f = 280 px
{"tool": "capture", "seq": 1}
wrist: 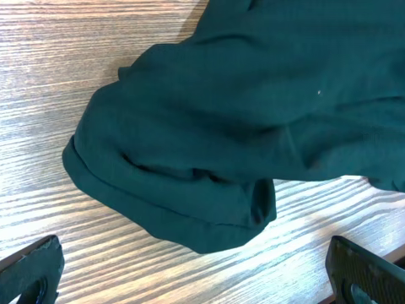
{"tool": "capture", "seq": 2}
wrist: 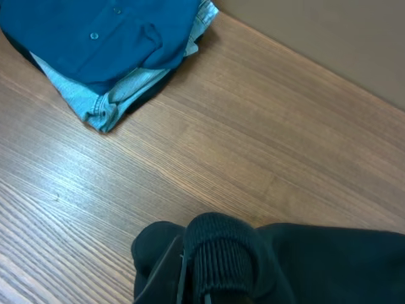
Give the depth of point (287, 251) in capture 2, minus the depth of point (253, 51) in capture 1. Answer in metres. 0.157 m
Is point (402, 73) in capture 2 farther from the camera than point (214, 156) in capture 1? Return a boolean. True
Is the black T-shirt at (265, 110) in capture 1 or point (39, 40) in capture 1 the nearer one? Point (39, 40) in capture 1
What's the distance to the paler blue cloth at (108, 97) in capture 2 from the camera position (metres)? ~0.406 m
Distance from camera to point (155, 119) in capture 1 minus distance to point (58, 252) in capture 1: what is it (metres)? ~0.109 m
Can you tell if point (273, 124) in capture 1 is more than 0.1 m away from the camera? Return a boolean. True
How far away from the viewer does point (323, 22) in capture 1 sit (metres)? ~0.264 m
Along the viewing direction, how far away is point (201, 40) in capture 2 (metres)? ~0.539 m
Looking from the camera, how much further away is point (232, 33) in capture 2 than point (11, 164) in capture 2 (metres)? ~0.185 m
